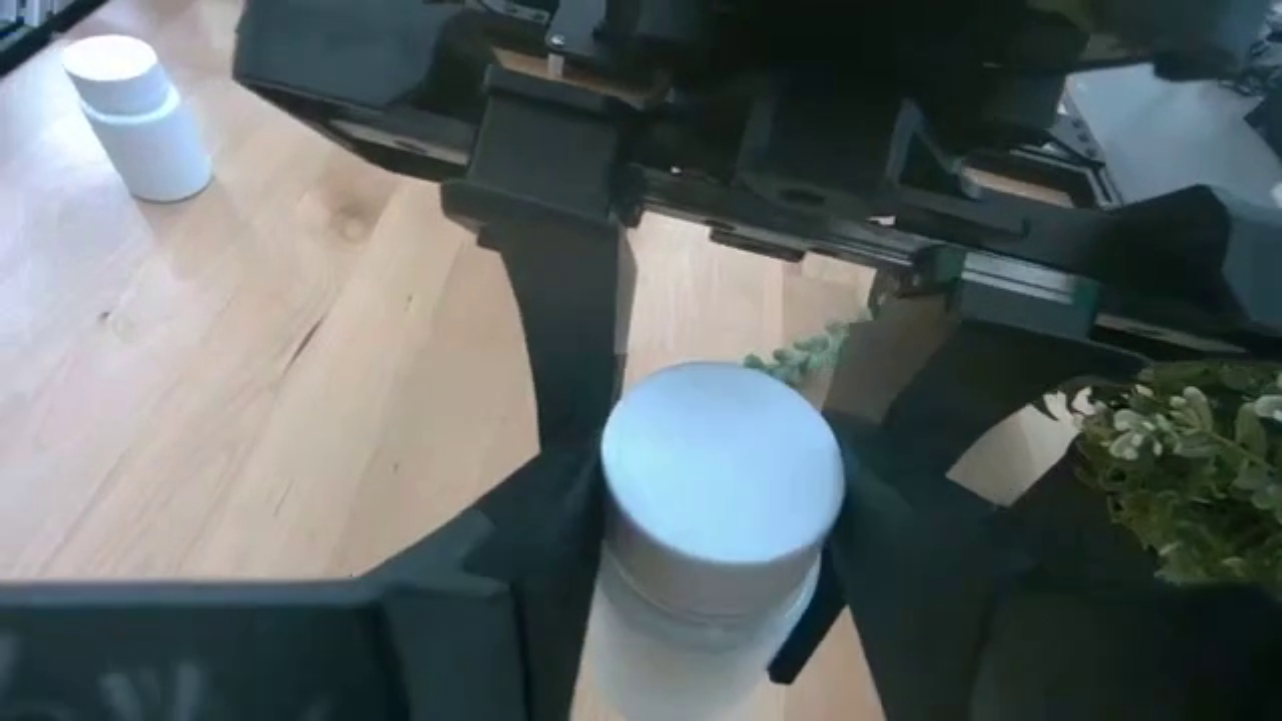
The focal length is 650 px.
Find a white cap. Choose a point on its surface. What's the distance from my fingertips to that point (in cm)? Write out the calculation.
Where the fingertips would meet: at (704, 472), depth ≈ 10.9 cm
White cap: at (718, 443), depth ≈ 10.0 cm
Ahead = object depth - fingertip depth = 10.0 - 10.9 = -0.9 cm
Right of the fingertips ≈ 0.1 cm
Down from the fingertips ≈ -0.6 cm
Total distance = √(ahead² + right² + down²) = √((-0.9)² + 0.1² + (-0.6)²) = 1.1 cm
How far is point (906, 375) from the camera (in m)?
0.110
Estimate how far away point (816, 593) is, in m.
0.117
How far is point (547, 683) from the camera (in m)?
0.076
